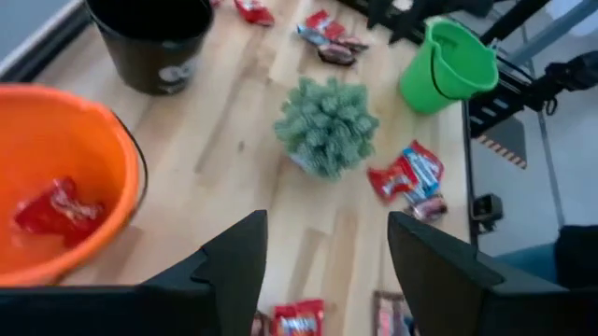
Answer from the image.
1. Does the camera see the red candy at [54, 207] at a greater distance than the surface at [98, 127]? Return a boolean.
True
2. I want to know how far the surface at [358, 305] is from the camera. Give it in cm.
About 43cm
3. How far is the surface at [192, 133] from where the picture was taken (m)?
About 0.44m
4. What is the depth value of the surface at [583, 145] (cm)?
About 268cm
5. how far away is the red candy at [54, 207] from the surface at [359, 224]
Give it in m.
About 0.39m
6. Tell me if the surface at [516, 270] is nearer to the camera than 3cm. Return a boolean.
False
